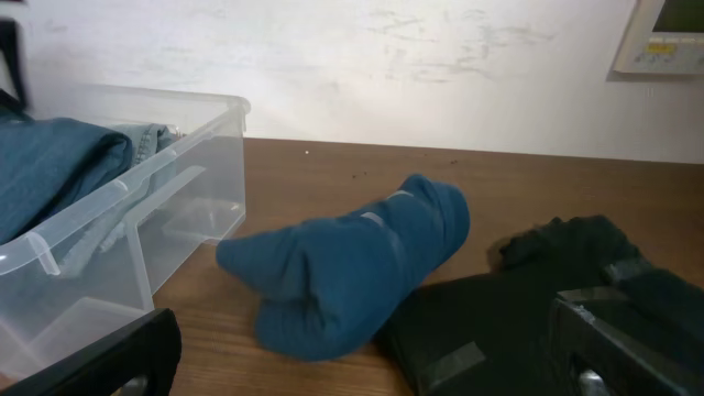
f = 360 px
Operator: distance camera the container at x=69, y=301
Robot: 21.9 cm
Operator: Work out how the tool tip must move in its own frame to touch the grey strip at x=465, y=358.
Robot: 7.0 cm to the right, 10.7 cm down and 8.4 cm forward
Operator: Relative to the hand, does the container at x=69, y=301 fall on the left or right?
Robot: left
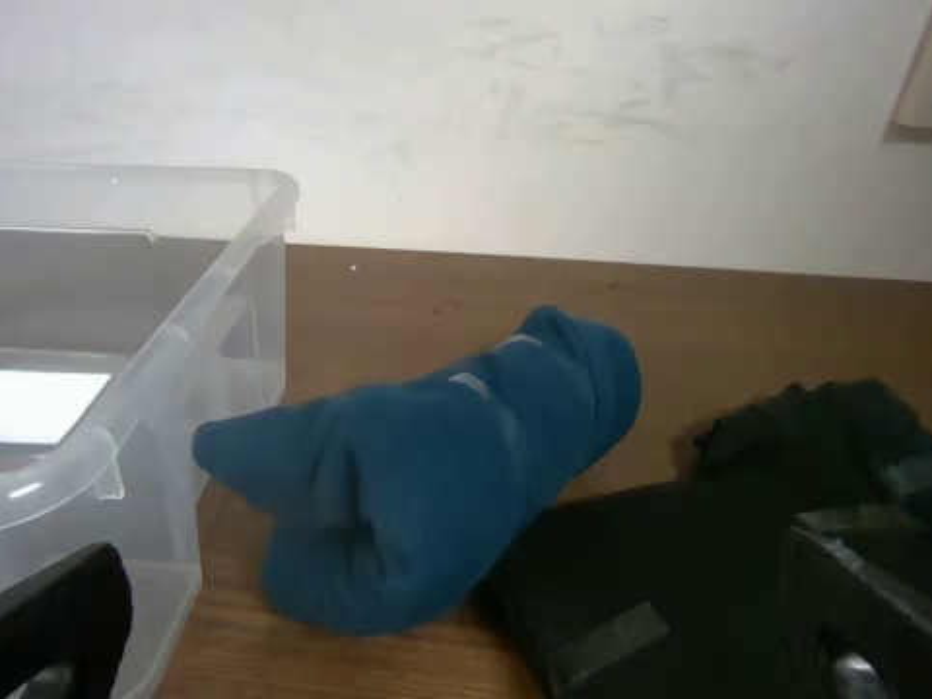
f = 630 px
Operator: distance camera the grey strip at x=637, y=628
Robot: 21.6 cm
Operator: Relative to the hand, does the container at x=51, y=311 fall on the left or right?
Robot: left
